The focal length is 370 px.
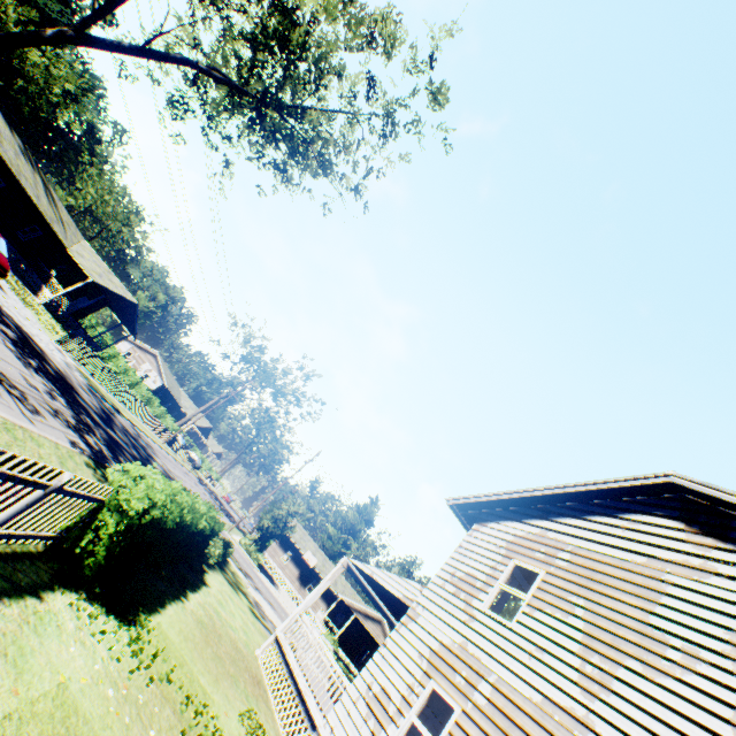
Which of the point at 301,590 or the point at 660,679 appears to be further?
the point at 301,590

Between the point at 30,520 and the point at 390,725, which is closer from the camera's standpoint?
the point at 30,520

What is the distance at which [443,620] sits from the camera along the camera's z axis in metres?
9.64

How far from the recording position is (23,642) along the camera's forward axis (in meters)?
4.33

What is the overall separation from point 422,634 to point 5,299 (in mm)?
23977

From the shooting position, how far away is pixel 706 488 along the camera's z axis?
310 inches

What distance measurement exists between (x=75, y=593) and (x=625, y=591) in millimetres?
10207

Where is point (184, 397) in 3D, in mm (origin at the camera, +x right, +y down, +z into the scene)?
(-35825, 5728, 71875)

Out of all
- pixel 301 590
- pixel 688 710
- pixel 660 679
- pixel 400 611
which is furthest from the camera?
pixel 301 590

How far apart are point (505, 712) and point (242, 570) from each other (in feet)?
70.5

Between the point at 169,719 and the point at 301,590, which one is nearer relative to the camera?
the point at 169,719

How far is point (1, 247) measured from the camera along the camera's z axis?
1995cm

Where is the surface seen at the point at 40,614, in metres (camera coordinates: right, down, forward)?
(-4.36, 3.29, 4.91)

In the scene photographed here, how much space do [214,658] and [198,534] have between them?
313 cm

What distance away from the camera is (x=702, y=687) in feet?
18.8

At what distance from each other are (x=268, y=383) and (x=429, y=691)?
42.4m

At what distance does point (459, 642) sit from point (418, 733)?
3.72 metres

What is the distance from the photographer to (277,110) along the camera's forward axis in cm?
1883

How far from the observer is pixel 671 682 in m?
5.99

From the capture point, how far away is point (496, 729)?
6875 millimetres

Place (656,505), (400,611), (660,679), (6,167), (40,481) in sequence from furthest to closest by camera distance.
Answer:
(6,167), (400,611), (656,505), (660,679), (40,481)

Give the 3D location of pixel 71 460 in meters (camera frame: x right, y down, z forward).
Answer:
(-8.01, 2.50, 9.95)

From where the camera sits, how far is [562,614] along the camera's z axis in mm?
7941
